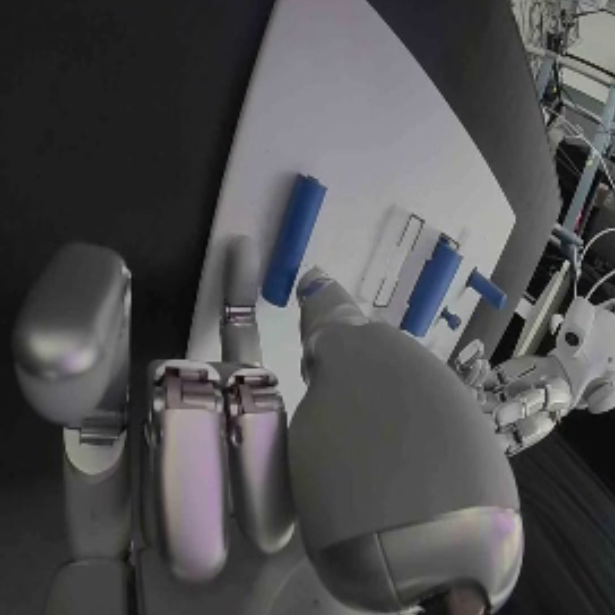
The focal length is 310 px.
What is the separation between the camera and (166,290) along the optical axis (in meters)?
0.125

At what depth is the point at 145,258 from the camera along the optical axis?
113 millimetres

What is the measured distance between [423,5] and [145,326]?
0.201m

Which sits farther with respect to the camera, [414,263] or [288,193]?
[414,263]

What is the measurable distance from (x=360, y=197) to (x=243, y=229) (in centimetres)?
7.2

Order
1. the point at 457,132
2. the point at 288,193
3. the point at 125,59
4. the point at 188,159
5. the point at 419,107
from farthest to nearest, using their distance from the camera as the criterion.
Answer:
1. the point at 457,132
2. the point at 419,107
3. the point at 288,193
4. the point at 188,159
5. the point at 125,59

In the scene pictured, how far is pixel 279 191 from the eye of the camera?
0.135 metres

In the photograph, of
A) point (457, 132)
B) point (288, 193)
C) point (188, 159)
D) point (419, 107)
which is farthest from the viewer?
point (457, 132)

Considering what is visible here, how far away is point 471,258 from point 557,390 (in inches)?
6.26

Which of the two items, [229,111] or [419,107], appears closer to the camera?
[229,111]

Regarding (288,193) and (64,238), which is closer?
(64,238)

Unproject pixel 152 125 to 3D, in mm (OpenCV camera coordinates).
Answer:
(-55, -54, 94)

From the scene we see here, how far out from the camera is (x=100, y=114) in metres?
0.081

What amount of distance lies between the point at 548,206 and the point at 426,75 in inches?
19.51

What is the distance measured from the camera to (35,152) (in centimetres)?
7.1

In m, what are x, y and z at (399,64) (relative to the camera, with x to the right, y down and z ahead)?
(0.051, -0.107, 0.144)

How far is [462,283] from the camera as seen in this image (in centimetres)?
30.5

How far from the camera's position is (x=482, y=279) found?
294 millimetres

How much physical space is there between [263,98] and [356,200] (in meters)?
0.073

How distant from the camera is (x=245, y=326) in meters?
0.126

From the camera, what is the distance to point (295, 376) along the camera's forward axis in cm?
20.0

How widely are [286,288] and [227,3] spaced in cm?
10.1

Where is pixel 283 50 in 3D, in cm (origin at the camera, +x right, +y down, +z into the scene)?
(-0.9, -8.4, 10.7)
